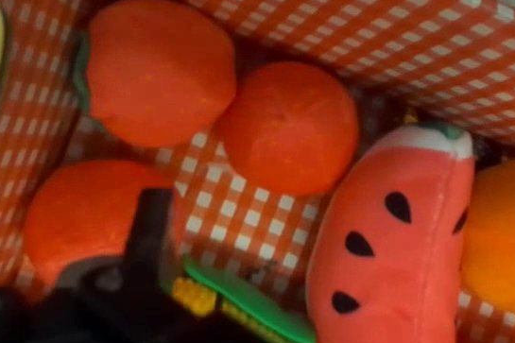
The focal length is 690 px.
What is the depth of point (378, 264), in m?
0.238
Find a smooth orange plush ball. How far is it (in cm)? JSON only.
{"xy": [505, 275], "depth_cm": 25.4}
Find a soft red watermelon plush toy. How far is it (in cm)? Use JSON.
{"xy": [383, 278], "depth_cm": 23.8}
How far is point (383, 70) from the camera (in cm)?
25.2
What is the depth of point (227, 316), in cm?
9.9
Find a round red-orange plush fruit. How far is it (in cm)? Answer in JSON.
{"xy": [290, 122], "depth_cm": 23.5}
